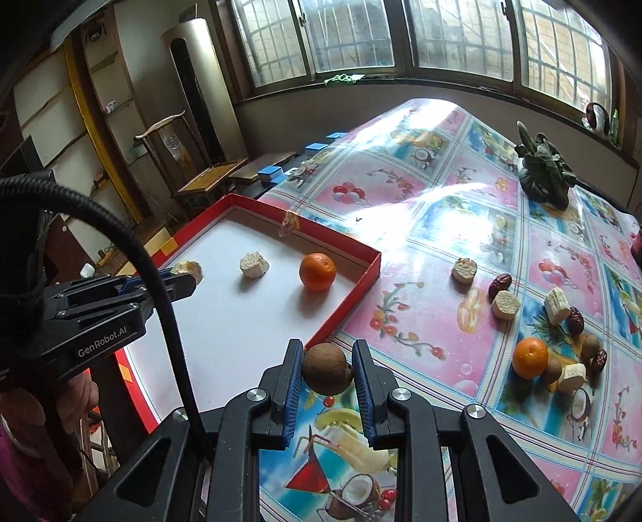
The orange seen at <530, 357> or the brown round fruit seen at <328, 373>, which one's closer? The brown round fruit
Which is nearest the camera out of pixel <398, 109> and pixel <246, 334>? Pixel <246, 334>
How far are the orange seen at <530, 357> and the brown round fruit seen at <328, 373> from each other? 15.9 cm
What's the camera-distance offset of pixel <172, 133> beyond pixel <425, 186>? 85.8 cm
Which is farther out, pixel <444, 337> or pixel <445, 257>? Pixel <445, 257>
